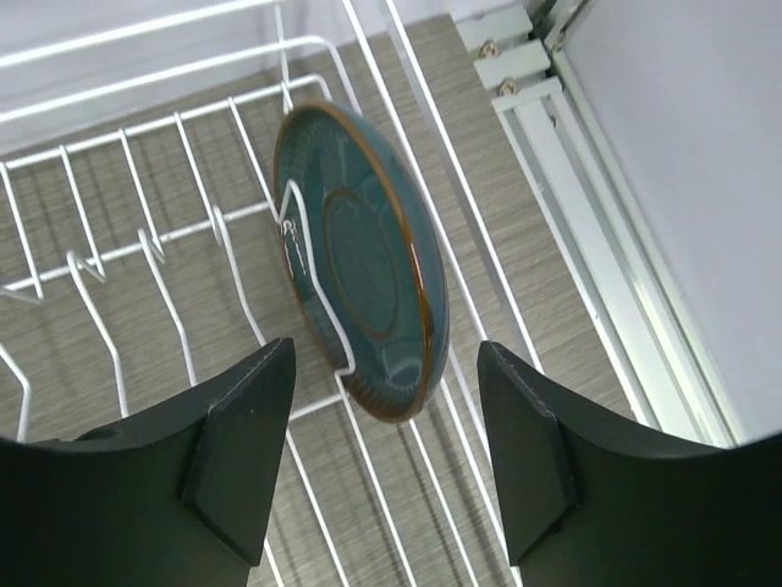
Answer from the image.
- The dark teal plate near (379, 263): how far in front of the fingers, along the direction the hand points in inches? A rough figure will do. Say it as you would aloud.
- Two inches.
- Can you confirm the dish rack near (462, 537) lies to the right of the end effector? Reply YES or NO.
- YES.
